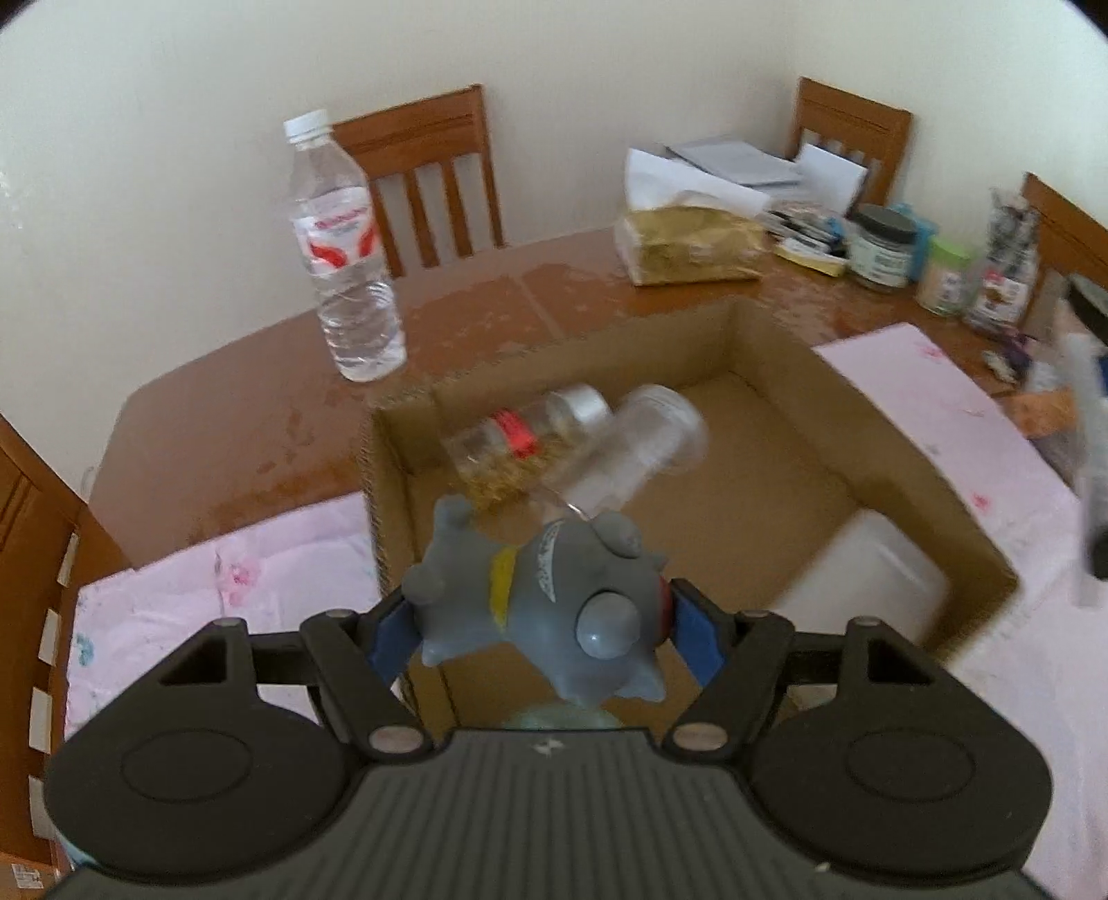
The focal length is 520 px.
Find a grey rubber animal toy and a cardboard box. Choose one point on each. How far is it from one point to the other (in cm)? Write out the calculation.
Grey rubber animal toy: pixel (582, 601), depth ≈ 12.0 cm
Cardboard box: pixel (802, 451), depth ≈ 29.2 cm
Difference in the image plane ≈ 15.4 cm
Depth difference = 29.2 - 12.0 = 17.2 cm
Total distance = √(difference in the image plane² + depth difference²) = √(15.4² + 17.2²) = 23.1 cm
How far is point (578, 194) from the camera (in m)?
1.155
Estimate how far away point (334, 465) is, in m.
0.343
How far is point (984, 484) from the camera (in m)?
0.270
